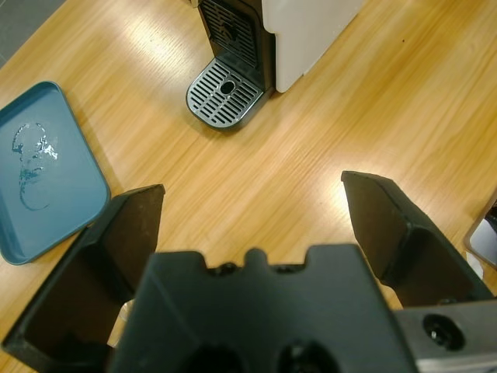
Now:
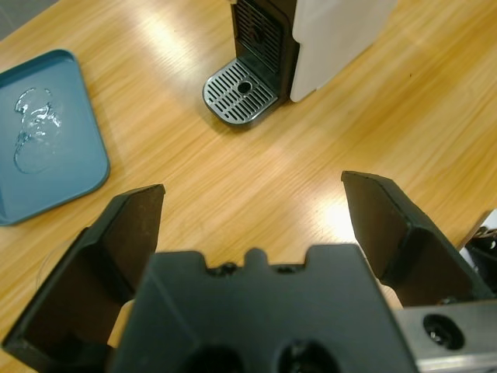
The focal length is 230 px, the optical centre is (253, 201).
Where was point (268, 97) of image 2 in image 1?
[253, 93]
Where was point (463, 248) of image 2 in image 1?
[483, 220]
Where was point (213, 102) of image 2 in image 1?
[198, 109]
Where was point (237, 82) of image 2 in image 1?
[219, 83]
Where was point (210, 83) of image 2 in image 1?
[192, 89]
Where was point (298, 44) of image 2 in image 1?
[272, 35]
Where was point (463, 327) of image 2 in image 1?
on the gripper
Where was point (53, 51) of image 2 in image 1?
[38, 84]
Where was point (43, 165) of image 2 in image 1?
[48, 198]
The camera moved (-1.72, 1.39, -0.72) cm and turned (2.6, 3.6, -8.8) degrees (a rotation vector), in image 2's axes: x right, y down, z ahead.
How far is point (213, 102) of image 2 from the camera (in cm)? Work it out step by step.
In image 1: (198, 109)
Lens distortion: small
With the camera's turn undone = (198, 109) rotated by (-2.6, -3.6, 8.8) degrees = (198, 111)
Disparity in x = 198 − 213 = -15 px
Pixels from centre = 198 − 253 = -55 px
Depth = (focal length × move right − pixels from centre × move ahead) / disparity = (230 × (-1.72) − (-55) × (-0.72)) / (-15) = (-395.6 − 39.6) / (-15) = -435.2 / (-15) = 29.0 cm
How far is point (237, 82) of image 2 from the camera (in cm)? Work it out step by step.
In image 1: (219, 83)
Lens distortion: small
With the camera's turn undone = (219, 83) rotated by (-2.6, -3.6, 8.8) degrees = (223, 90)
Disparity in x = 223 − 237 = -14 px
Pixels from centre = 223 − 253 = -30 px
Depth = (focal length × move right − pixels from centre × move ahead) / disparity = (230 × (-1.72) − (-30) × (-0.72)) / (-14) = (-395.6 − 21.6) / (-14) = -417.2 / (-14) = 29.8 cm
